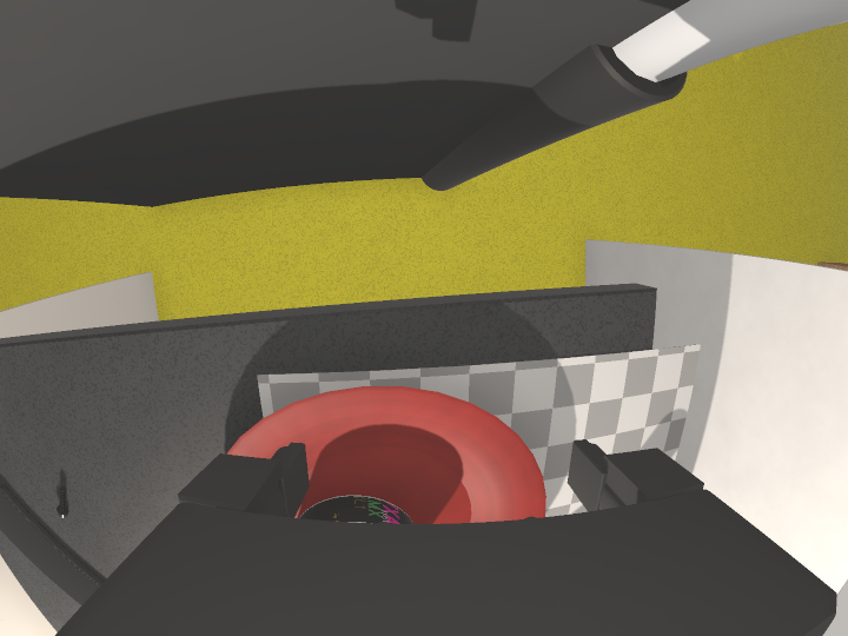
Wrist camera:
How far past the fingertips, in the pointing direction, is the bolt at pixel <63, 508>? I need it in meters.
0.051 meters more.
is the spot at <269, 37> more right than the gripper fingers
no
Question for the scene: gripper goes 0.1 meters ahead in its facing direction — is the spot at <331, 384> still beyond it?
no
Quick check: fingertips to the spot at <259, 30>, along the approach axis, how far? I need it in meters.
I'd say 0.035 meters.
